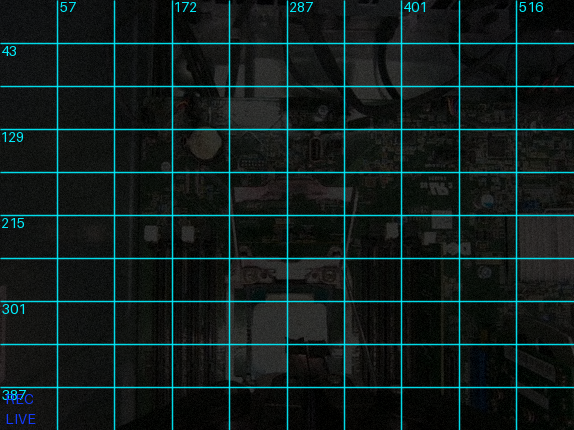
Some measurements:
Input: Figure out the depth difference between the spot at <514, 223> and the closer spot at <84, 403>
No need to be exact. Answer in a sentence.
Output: The spot at <514, 223> sits 2 inches further back.
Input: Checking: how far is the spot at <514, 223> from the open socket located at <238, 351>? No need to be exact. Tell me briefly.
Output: Around 7 inches, point to point.
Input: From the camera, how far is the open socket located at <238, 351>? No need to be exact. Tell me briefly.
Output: Roughly 8 inches.
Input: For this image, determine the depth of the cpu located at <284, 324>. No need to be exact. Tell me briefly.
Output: About 8 inches.
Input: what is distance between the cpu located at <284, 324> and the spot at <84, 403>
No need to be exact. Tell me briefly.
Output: Roughly 4 inches in a straight line.
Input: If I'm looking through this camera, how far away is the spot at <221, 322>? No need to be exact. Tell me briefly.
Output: 8 inches from the camera.
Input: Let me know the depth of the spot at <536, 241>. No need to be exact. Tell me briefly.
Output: Looks like 8 inches.
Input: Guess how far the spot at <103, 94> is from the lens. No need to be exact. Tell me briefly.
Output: Maybe 7 inches.
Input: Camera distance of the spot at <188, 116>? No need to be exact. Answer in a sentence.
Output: I'd say 8 inches.
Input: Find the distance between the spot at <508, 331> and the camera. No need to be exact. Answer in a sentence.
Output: The spot at <508, 331> sits about 8 inches away.
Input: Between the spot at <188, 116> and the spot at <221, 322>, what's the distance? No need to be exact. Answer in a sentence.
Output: I'd say 5 inches.
